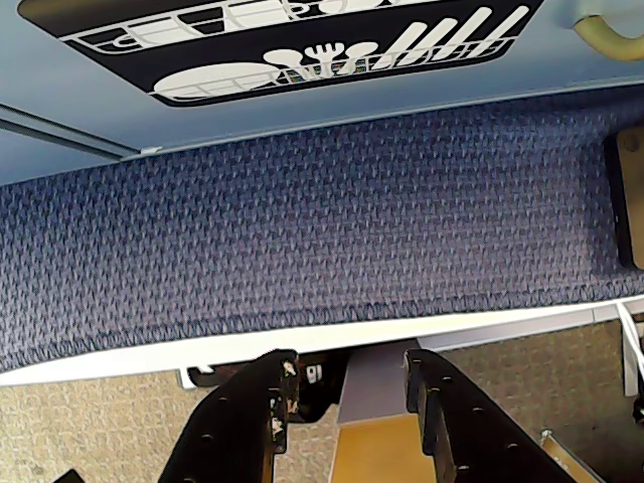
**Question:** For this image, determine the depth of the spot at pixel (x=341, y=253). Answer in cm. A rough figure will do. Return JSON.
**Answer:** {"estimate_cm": 19}

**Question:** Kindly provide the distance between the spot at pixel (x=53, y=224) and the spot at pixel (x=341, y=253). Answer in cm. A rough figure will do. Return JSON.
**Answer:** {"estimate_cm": 9}

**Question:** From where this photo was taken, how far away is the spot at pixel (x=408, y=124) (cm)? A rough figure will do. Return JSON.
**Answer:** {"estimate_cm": 19}

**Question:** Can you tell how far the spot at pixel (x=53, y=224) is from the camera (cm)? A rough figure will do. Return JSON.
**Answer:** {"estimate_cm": 19}

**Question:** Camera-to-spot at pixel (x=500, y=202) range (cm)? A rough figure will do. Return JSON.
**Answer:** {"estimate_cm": 19}

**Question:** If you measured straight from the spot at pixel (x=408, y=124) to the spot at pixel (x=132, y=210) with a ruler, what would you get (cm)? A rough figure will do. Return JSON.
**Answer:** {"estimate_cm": 9}

